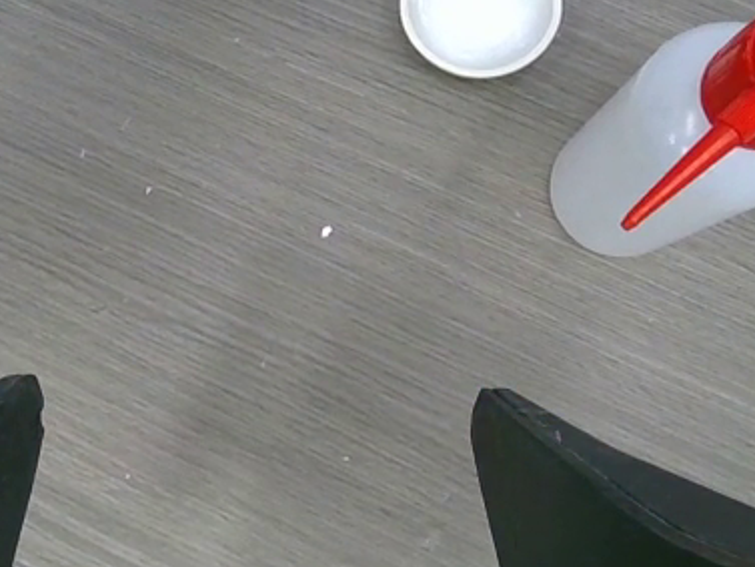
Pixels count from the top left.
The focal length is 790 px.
Can you tell me whether moving the gripper 3.8 cm forward would leave its fingertips short of the bottle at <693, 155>?
A) Yes
B) No
-> A)
Consider the white dish at <479, 5>. Is the bottle to its right or its left in the image?
A) left
B) right
-> B)
If the gripper picked up the white dish at <479, 5>, would it bring it closer to the camera or farther from the camera to place it at the bottle?
A) closer
B) farther
-> A)
If the white dish at <479, 5> is your reference, is the bottle up or down in this image?
A) down
B) up
-> A)
